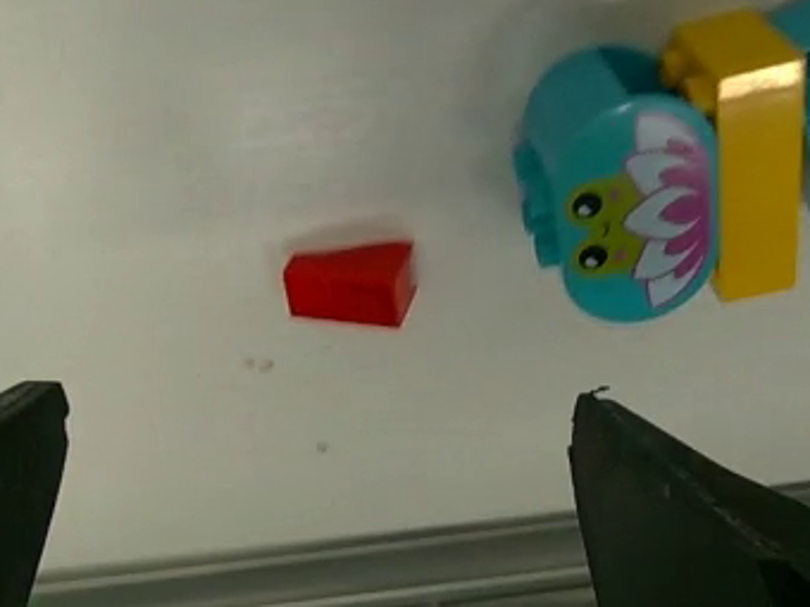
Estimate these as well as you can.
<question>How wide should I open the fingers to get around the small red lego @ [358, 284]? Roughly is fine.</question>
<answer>Roughly 2 cm.</answer>
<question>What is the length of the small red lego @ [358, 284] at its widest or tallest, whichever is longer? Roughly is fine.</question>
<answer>Roughly 3 cm.</answer>
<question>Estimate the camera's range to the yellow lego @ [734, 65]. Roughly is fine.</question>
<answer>Roughly 20 cm.</answer>
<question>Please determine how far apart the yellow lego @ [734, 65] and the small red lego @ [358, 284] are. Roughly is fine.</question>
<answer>Roughly 10 cm.</answer>
